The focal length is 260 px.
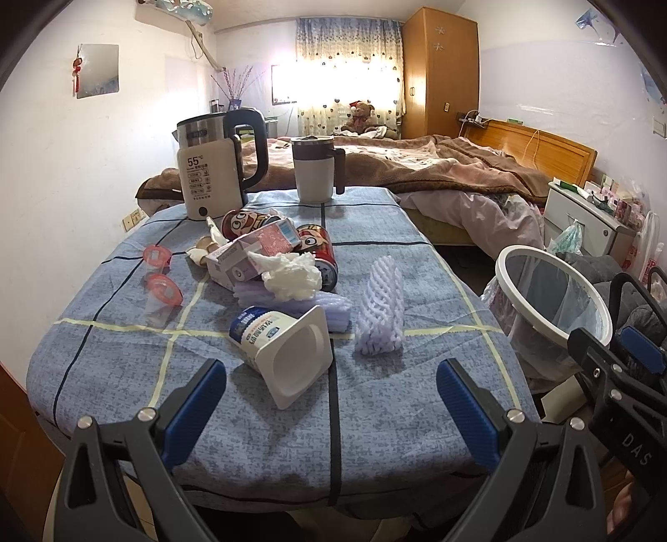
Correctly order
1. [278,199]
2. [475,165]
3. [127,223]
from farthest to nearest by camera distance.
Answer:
1. [127,223]
2. [475,165]
3. [278,199]

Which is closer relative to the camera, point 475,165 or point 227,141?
point 227,141

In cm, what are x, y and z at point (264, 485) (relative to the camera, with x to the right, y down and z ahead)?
(-4.3, 13.3, 13.0)

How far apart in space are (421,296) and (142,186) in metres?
1.090

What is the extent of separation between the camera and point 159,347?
0.210m

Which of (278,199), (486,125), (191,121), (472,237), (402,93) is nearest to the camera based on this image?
(191,121)

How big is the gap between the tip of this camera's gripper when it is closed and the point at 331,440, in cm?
7.3

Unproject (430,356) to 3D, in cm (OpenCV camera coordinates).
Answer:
(8.8, 6.1, 20.6)

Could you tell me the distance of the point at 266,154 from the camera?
18.26 inches

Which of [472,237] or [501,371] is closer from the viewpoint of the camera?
[501,371]

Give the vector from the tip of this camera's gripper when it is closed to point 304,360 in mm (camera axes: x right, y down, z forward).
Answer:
(-18, 19, 50)

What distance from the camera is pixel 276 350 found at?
0.504 ft

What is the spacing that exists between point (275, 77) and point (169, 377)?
3181 millimetres

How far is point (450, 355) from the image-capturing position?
8.11 inches

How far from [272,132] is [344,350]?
289.8 cm

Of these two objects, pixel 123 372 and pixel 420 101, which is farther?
pixel 420 101

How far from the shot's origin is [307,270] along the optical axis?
8.05 inches

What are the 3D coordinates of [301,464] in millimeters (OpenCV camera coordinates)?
(-18, 117, 139)

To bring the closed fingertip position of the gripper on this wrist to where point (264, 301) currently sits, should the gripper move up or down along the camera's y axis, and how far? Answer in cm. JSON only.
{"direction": "up", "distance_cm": 2.1}

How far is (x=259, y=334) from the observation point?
17.2cm

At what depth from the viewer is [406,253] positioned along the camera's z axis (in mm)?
339

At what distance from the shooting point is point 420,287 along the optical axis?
0.286 m

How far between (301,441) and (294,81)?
3196mm

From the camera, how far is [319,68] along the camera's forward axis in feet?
6.886

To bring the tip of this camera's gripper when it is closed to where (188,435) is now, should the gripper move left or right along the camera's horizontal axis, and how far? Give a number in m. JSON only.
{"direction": "left", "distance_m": 0.049}

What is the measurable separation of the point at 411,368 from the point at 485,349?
8.1 cm

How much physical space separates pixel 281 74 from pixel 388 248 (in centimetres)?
301.6
